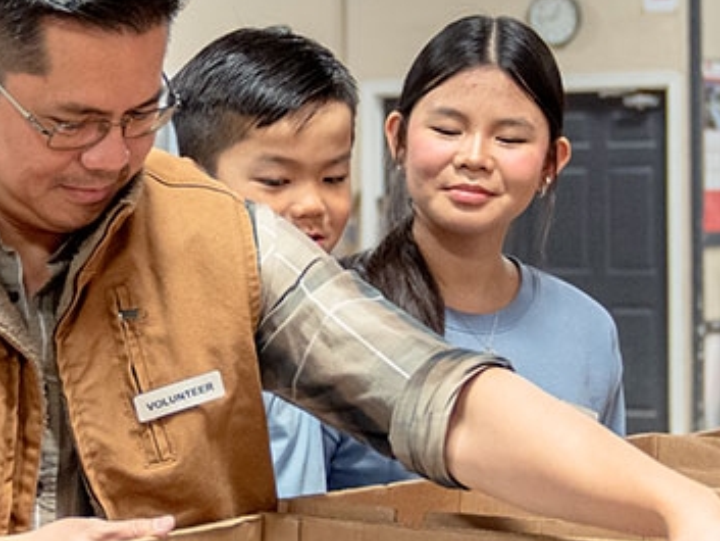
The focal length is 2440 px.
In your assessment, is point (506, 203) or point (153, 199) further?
point (506, 203)

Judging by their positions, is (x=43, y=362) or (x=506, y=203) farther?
(x=506, y=203)

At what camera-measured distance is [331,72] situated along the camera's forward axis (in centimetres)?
310

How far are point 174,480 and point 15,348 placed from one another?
18 centimetres

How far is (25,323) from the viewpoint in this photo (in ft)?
7.04

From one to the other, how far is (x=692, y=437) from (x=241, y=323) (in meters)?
0.67

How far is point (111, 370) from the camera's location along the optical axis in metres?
2.14

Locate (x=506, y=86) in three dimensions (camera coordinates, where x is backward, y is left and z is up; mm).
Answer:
(-3203, -192, 240)

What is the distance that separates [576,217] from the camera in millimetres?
10926

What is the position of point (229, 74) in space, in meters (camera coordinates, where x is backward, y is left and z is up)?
(-3.07, 0.16, 0.25)

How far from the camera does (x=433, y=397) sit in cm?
209

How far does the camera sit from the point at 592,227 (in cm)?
1087

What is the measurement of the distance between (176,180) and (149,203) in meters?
0.05

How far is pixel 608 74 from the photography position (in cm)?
1061

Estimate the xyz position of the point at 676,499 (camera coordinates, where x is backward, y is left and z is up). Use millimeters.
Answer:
(-1828, -236, -171)

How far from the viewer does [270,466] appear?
87.7 inches

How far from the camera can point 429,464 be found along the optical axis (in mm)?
2100

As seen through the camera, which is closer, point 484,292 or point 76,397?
point 76,397

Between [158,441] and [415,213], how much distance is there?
115cm

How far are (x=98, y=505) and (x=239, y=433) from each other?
0.14m

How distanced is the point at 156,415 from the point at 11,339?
15 centimetres
